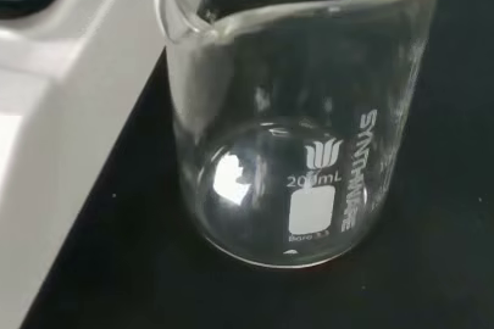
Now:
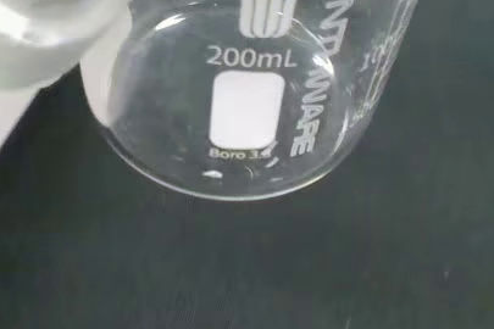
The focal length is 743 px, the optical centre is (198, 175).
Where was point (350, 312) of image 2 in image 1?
[484, 193]
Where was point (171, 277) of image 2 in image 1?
hidden
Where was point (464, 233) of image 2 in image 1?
out of view
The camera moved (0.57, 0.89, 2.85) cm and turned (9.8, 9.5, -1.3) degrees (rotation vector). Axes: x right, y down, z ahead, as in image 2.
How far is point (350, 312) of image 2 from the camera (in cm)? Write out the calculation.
Same point in image 1: (484, 193)
Lens distortion: small
Without the rotation = (484, 193) rotated by (-9.8, -9.5, 1.3) degrees = (352, 323)
Disparity in y = 323 - 312 = 11 px
Pixels from centre = 323 - 175 = 148 px
Depth = (focal length * move down - pixels from centre * move ahead) / disparity = (743 * 0.89 - 148 * 2.85) / 11 = (661.27 - 421.8) / 11 = 239.47 / 11 = 21.8 cm
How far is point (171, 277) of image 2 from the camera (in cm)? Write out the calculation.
Same point in image 1: hidden, so can't triangulate
Depth: about 21.2 cm
